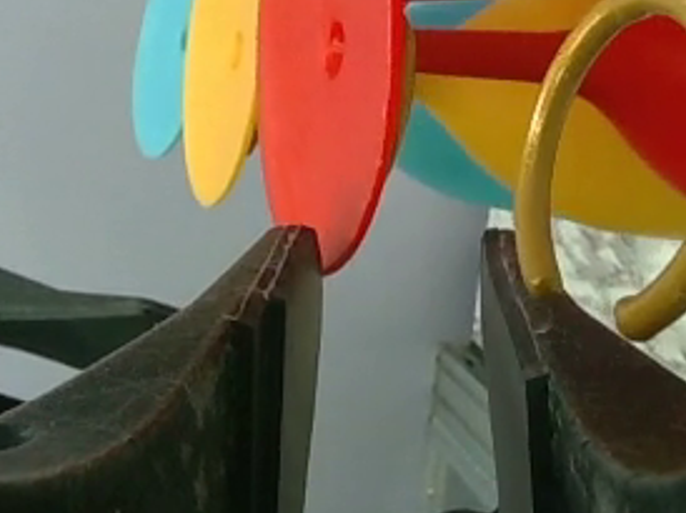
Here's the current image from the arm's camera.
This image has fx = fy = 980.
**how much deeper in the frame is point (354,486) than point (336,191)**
approx. 78.9 centimeters

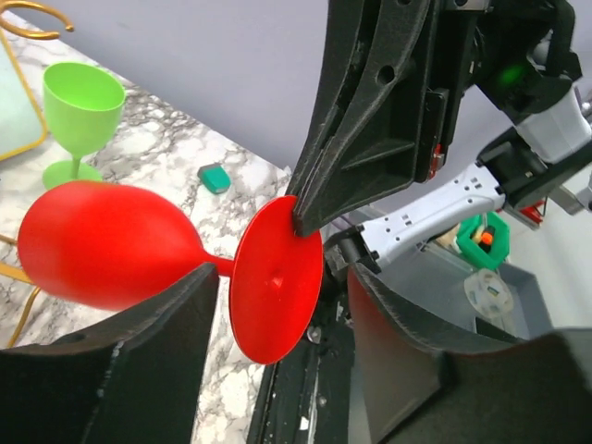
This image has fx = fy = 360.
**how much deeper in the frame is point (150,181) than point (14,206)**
approx. 13.2 centimeters

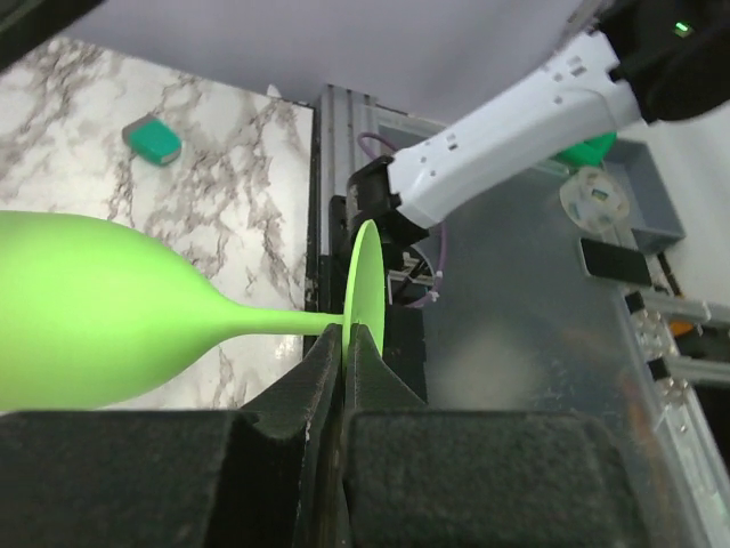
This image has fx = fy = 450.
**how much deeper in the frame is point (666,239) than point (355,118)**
approx. 148.6 centimeters

